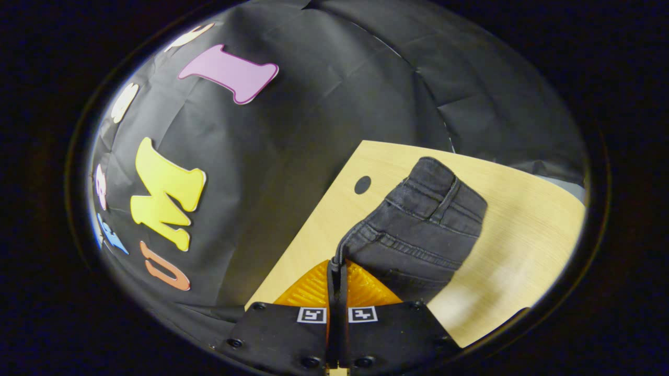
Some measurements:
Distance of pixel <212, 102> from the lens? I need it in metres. Roughly 0.280m.
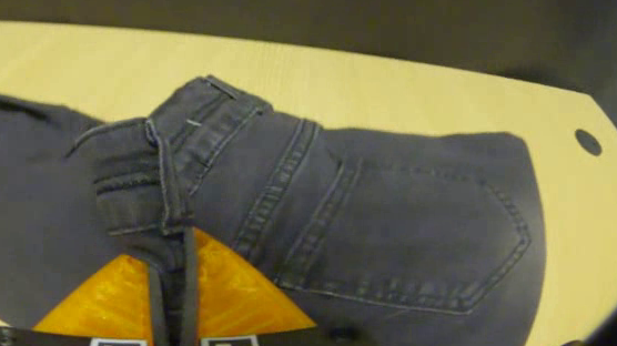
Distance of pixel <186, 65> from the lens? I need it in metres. Roughly 0.352m.
